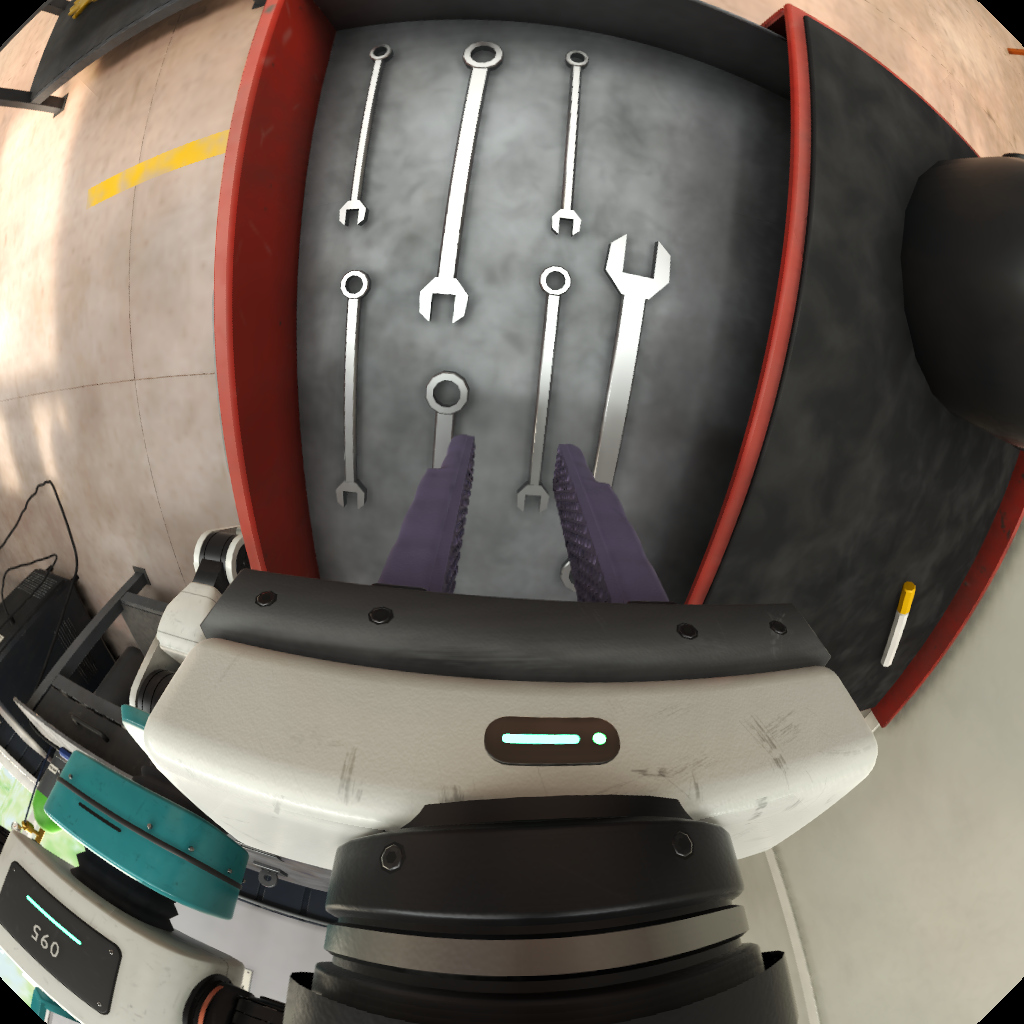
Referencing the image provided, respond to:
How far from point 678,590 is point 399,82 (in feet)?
1.696

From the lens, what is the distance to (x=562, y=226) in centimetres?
24.4

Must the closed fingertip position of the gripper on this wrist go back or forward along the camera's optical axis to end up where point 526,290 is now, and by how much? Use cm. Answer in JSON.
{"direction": "forward", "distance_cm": 6.0}

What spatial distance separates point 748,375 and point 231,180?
0.394m

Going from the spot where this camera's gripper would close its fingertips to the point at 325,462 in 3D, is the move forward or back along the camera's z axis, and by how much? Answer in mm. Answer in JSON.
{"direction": "forward", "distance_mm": 120}

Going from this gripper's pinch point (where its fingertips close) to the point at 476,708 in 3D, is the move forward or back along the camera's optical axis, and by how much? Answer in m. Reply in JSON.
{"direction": "back", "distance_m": 0.151}

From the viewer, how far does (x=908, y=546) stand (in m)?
0.256

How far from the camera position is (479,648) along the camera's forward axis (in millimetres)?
68

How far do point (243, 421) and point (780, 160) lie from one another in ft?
1.487

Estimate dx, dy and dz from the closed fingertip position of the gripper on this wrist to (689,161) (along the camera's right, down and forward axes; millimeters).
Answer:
(131, -236, 6)

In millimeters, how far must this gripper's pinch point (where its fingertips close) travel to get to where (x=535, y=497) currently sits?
141

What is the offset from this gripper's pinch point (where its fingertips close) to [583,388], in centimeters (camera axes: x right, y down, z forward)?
(5.3, -6.8, 9.6)

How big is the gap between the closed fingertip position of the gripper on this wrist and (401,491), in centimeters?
16.4

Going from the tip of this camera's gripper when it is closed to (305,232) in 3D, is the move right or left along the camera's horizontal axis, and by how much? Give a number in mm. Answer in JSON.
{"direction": "left", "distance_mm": 156}

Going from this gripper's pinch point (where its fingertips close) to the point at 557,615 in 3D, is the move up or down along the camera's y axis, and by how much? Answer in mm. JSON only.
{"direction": "down", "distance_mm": 45}

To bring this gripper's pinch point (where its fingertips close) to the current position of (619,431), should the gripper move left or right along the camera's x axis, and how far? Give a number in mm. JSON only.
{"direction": "right", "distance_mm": 82}

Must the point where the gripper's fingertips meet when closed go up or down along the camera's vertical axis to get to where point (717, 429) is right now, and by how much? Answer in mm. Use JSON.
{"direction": "up", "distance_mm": 44}

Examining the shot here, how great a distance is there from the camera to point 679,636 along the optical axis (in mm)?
73

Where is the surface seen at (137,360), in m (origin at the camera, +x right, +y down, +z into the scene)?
(-1.221, -0.494, 0.905)

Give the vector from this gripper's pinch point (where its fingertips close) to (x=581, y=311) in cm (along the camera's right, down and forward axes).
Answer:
(4.9, -12.0, 6.8)
